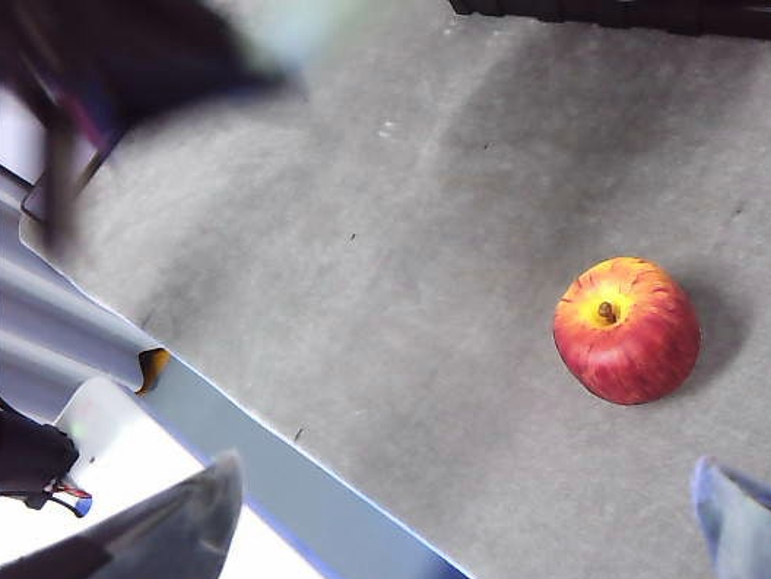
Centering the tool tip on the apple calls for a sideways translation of 7.3 cm right.
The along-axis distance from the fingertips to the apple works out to 18.2 cm.
